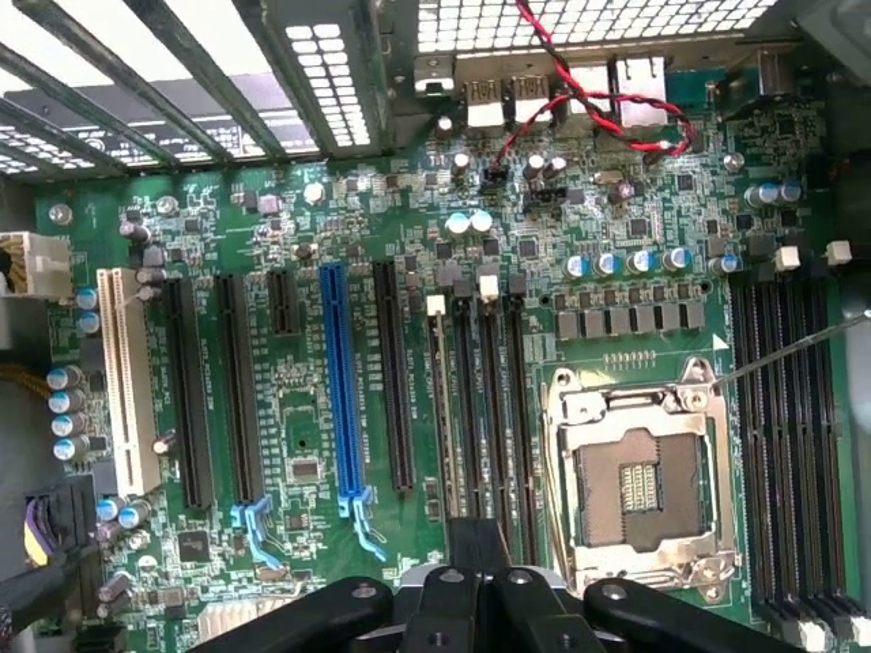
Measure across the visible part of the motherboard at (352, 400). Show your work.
True size ≈ 31.9 cm
Opposite edges: (56, 420), (843, 368)
Size in pixels = √((843 - 56)² + (420 - 368)²) = 789 px
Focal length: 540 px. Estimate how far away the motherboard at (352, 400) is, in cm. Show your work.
Depth = focal length · true size / size in pixels = 540 · 31.9 / 789 = 21.8 cm
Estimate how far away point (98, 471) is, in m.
0.21
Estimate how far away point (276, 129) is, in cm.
21.7
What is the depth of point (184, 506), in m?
0.21
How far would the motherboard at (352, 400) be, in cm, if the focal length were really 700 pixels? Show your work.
Depth = focal length · true size / size in pixels = 700 · 31.9 / 789 = 28.3 cm
